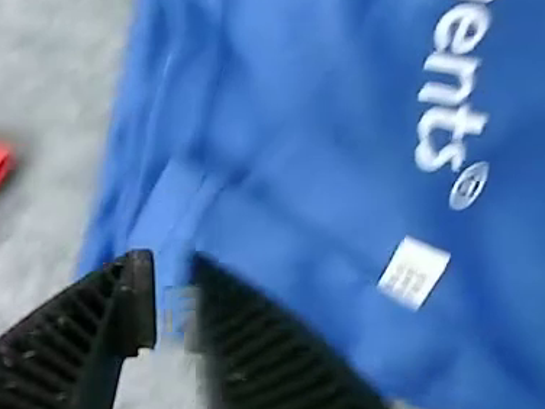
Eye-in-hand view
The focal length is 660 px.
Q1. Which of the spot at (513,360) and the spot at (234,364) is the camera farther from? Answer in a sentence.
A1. That's the spot at (513,360).

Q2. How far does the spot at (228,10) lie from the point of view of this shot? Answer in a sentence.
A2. It's roughly 7.4 inches from the lens.

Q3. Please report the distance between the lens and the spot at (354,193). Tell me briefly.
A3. 8.0 inches or so.

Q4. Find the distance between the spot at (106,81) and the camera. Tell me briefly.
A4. Somewhere near 7.4 inches.

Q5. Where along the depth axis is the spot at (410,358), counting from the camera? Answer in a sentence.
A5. That's 8.5 inches.

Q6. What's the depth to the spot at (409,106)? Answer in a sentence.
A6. I'd estimate 7.9 inches.

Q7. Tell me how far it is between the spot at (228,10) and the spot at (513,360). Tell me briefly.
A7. Looks like 5.5 inches.

